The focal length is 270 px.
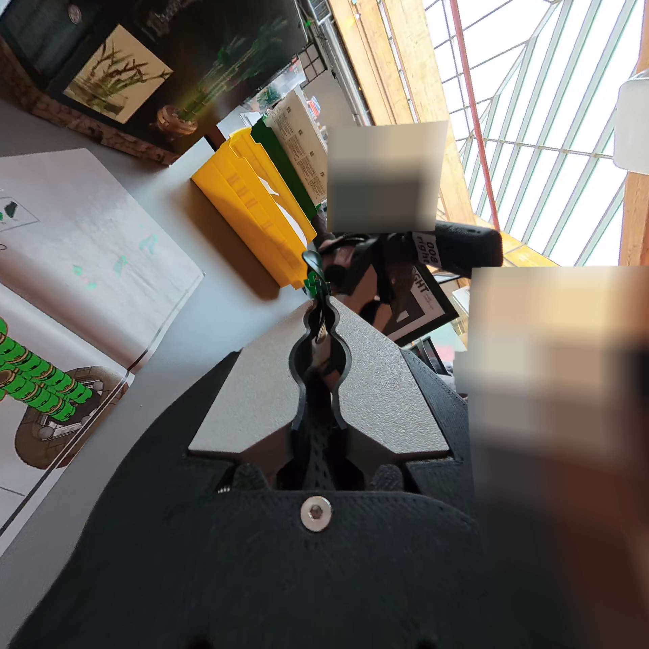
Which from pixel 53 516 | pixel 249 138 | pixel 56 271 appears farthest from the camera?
pixel 249 138

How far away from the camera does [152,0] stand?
8.90 inches

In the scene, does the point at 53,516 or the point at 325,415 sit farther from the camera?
the point at 325,415

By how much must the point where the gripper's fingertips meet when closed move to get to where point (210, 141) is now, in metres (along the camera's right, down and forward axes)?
(-0.277, -0.430, 0.508)

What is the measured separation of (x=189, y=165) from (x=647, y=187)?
3231 millimetres

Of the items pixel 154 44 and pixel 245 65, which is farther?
pixel 245 65

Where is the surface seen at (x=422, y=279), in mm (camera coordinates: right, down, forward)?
(271, -125, 750)

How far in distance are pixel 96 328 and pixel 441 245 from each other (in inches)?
11.82

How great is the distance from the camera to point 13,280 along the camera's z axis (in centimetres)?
18.4

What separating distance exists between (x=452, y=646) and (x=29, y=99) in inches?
17.03

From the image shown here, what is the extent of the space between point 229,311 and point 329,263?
197mm

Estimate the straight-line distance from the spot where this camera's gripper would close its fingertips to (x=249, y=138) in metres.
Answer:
0.619

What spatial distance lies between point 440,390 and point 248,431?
2.17 inches

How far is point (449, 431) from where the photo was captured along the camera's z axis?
69 mm

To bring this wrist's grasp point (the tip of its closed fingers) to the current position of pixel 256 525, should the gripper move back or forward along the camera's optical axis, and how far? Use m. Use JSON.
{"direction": "back", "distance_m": 0.104}

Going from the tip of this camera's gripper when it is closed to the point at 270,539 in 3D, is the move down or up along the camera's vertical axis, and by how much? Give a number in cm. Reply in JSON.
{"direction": "down", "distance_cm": 5.1}

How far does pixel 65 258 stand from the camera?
221 millimetres

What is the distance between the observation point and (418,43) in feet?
15.171

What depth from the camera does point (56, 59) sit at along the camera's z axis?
0.765 ft

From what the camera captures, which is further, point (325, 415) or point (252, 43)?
point (325, 415)

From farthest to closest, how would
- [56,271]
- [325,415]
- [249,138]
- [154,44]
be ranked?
[249,138], [325,415], [154,44], [56,271]

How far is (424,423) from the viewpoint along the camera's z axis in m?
0.071

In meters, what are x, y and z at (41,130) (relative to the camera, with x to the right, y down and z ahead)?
(-0.267, -0.182, 0.256)

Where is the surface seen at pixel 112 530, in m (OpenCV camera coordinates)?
(-0.040, 0.039, 0.052)

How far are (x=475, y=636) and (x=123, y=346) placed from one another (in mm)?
272

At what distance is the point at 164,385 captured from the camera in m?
0.253

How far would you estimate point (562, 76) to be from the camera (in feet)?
15.522
